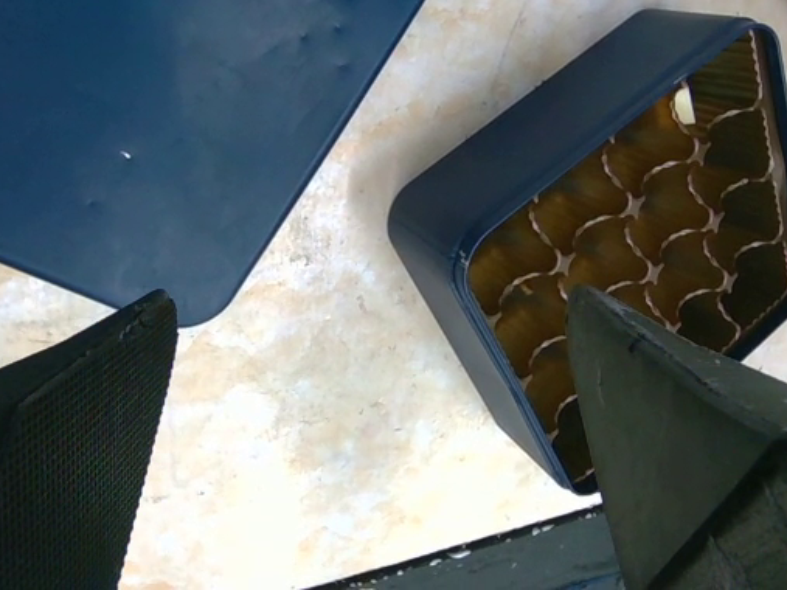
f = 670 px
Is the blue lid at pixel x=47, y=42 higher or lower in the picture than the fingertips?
higher

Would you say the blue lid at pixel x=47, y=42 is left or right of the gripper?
left

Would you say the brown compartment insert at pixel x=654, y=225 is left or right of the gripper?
right

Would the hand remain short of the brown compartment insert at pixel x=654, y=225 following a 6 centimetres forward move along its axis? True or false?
true

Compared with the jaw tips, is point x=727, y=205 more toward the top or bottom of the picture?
top

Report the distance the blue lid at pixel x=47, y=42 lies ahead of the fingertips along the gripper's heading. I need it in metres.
0.100 metres

